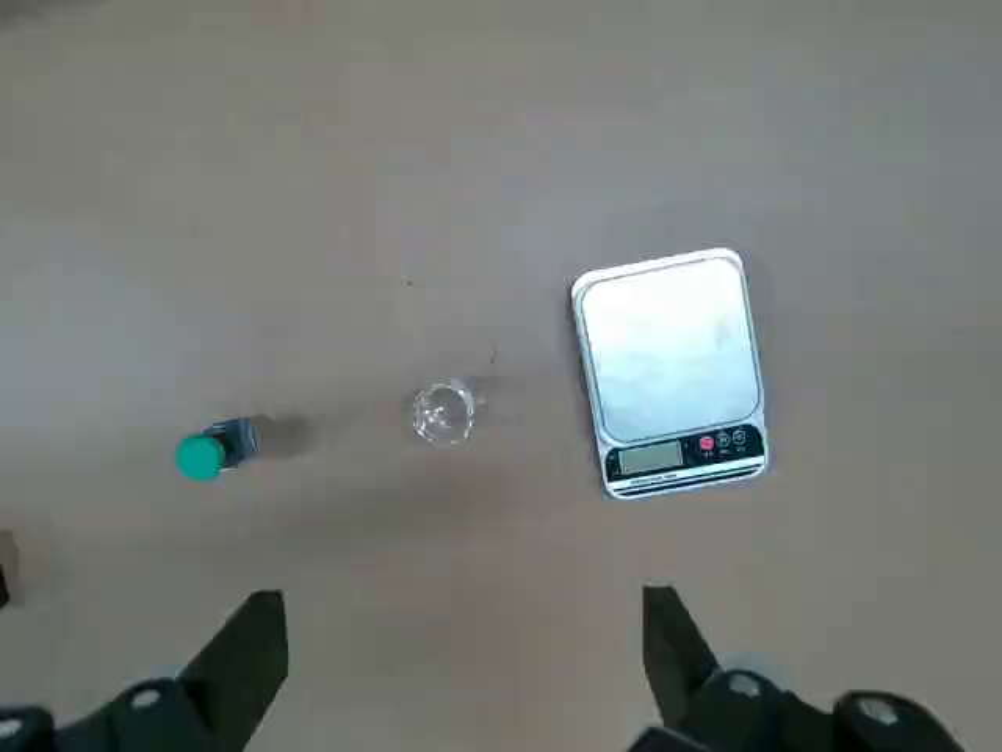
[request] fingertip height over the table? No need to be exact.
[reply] 39 centimeters
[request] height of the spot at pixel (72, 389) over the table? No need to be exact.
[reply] 0 centimeters
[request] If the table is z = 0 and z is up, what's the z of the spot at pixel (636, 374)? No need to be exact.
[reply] 3 centimeters
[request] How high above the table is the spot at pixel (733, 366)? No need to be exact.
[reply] 3 centimeters
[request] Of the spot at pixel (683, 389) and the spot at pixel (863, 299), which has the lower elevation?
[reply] the spot at pixel (863, 299)
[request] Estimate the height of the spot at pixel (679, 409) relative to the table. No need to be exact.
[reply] 3 centimeters
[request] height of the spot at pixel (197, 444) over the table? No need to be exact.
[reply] 7 centimeters
